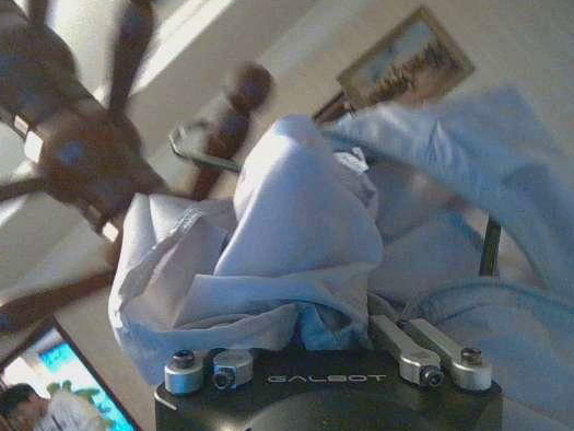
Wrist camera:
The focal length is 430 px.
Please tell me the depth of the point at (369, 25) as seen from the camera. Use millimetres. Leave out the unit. 3148
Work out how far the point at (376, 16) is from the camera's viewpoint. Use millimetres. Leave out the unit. 3135
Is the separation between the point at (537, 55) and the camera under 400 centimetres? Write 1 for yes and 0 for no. 1
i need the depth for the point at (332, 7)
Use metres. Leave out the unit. 3.162
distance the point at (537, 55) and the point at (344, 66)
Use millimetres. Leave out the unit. 1344
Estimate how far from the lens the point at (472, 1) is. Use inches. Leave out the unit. 119.2
